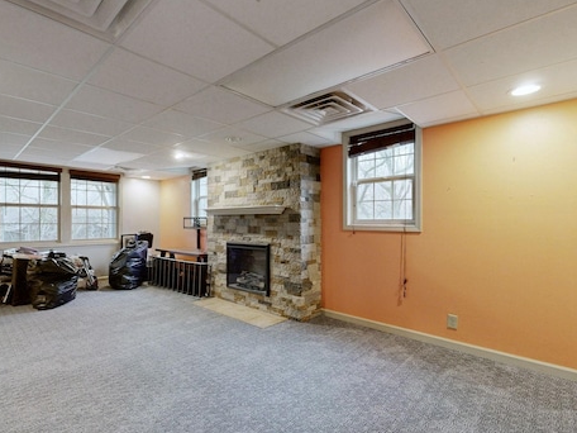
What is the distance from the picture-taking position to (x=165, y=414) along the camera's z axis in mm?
2062

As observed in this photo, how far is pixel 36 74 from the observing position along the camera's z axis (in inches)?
86.1

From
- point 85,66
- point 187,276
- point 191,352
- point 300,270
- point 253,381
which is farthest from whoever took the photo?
point 187,276

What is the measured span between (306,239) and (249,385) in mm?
2072

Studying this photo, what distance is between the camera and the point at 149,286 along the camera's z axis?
6016 mm

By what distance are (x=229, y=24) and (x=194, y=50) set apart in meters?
0.35

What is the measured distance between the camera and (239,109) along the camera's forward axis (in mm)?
2909

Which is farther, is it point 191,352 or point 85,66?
point 191,352

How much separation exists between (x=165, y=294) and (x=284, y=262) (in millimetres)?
2529

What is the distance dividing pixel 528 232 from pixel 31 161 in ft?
23.7

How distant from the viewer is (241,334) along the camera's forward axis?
3544 mm

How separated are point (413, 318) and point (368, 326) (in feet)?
1.83

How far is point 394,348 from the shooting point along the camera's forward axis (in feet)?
10.6

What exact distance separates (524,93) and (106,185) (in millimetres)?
7112

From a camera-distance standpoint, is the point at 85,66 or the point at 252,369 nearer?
the point at 85,66

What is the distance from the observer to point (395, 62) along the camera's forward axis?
84.5 inches

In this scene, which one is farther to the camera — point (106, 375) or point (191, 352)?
point (191, 352)

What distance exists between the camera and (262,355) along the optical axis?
3.03 metres

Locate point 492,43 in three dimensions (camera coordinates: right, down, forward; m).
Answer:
(1.19, -1.01, 1.91)

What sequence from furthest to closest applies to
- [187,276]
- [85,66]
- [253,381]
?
[187,276]
[253,381]
[85,66]

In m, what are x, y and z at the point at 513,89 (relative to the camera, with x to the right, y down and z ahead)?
(1.73, -0.98, 2.53)

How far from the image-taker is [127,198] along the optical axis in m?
6.87

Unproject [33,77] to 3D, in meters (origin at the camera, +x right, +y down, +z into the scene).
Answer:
(-1.88, -1.02, 2.24)
